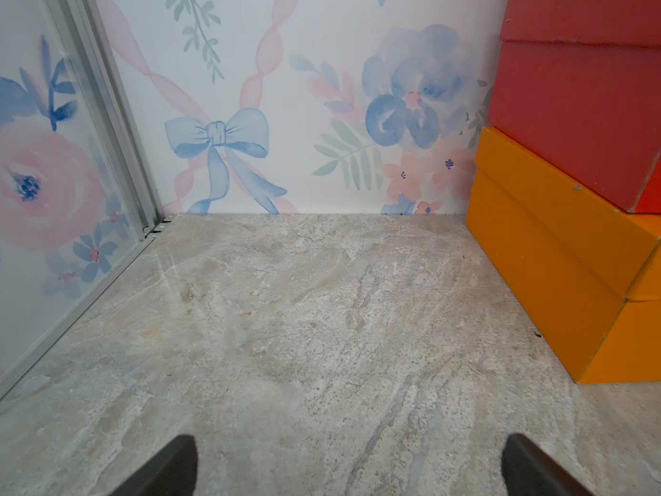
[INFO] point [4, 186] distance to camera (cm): 31.5
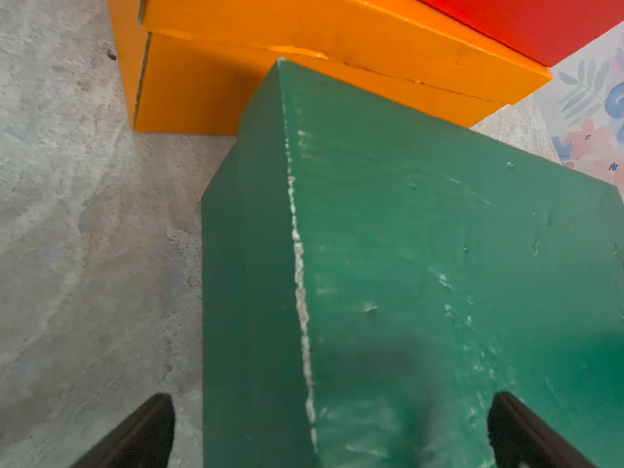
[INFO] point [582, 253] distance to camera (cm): 20.5
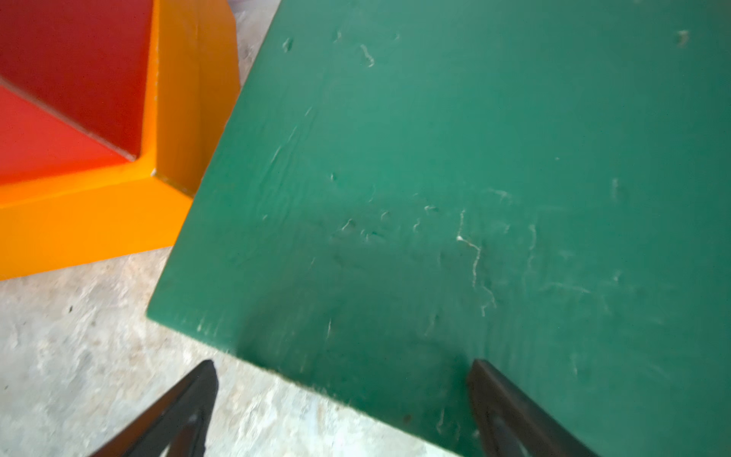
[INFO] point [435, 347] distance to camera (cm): 10.6
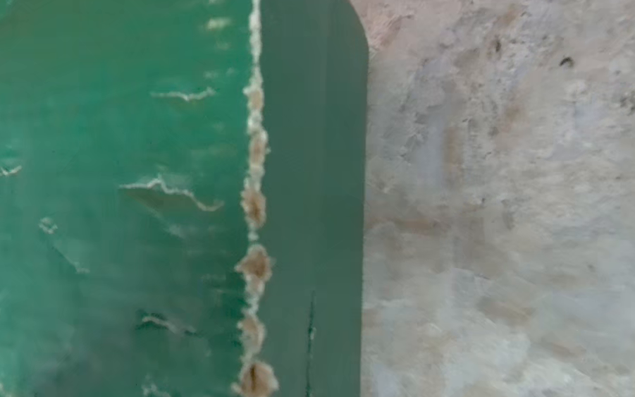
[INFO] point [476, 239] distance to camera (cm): 18.3
